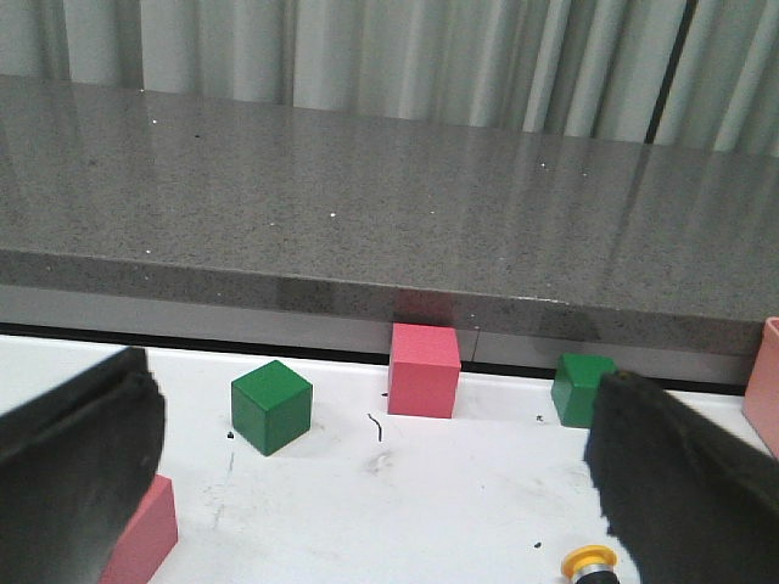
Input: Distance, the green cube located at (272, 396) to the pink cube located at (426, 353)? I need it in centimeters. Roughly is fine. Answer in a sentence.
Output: The distance separating the green cube located at (272, 396) and the pink cube located at (426, 353) is roughly 14 cm.
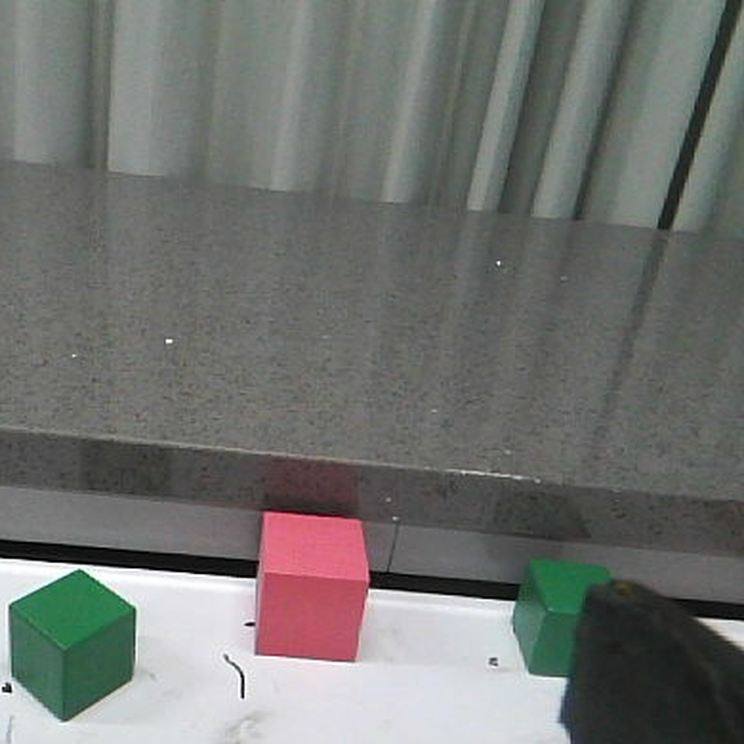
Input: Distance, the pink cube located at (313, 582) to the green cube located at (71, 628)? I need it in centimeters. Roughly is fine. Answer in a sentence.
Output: The distance separating the pink cube located at (313, 582) and the green cube located at (71, 628) is roughly 13 cm.
